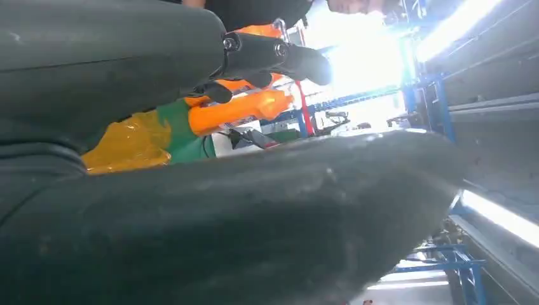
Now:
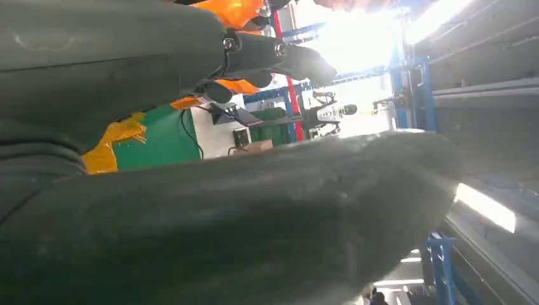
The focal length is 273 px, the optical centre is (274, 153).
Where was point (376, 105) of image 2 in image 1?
[390, 123]
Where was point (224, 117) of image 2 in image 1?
[242, 141]
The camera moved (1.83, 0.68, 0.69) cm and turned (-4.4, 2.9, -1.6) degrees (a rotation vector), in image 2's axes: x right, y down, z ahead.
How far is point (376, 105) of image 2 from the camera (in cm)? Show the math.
Same point in image 1: (390, 123)
Lens distortion: small
With the camera's turn undone = (390, 123) rotated by (4.4, -2.9, 1.6) degrees = (376, 105)
Shift in x = 376 − 376 = 0 px, too small to triangulate
Depth by eye ≈ 416.8 cm
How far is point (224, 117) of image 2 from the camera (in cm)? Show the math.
Same point in image 1: (242, 141)
Lens distortion: small
With the camera's turn undone = (242, 141) rotated by (4.4, -2.9, 1.6) degrees = (228, 119)
Shift in x = 228 − 224 = 4 px, too small to triangulate
Depth by eye ≈ 103.6 cm
